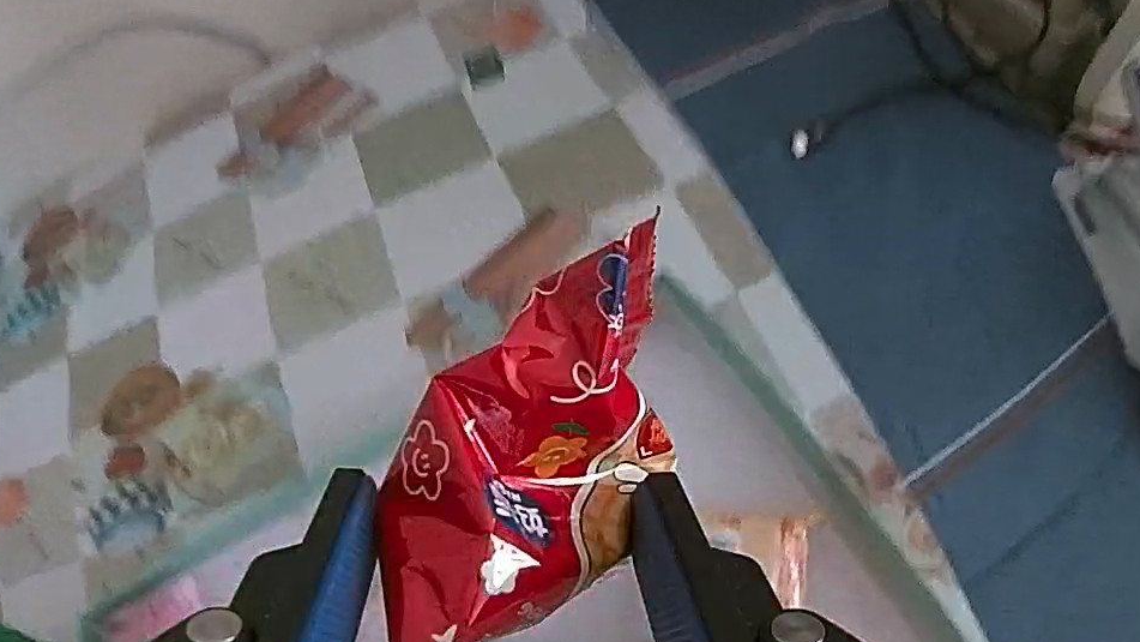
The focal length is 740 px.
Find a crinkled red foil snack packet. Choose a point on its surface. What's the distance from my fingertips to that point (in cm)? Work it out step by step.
Where the fingertips would meet: at (502, 495), depth ≈ 12.9 cm
Crinkled red foil snack packet: at (532, 409), depth ≈ 11.0 cm
Forward = object depth − fingertip depth = 11.0 − 12.9 = -1.9 cm
Right of the fingertips ≈ 0.4 cm
Down from the fingertips ≈ -1.9 cm
Total distance = √(forward² + right² + down²) = √((-1.9)² + 0.4² + (-1.9)²) = 2.7 cm
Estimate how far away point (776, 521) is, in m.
0.219
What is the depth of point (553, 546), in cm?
10.1
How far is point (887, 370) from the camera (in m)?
0.267
